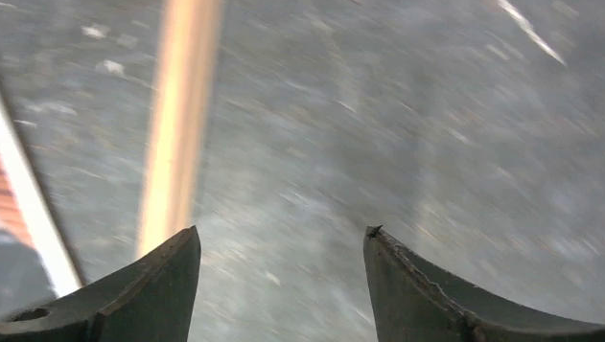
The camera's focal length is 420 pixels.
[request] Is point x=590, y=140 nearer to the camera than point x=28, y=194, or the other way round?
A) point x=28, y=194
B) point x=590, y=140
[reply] B
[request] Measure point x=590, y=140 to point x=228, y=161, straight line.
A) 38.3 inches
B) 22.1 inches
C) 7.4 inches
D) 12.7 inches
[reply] C
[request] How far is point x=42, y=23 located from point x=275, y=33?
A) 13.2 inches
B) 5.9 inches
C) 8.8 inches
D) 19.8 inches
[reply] B
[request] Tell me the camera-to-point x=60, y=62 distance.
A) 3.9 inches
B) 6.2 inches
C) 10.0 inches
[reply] C
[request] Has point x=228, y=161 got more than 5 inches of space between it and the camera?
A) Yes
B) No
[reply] A
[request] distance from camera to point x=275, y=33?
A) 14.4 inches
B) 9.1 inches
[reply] B
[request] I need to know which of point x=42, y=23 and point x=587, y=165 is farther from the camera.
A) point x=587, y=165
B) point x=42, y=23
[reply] B
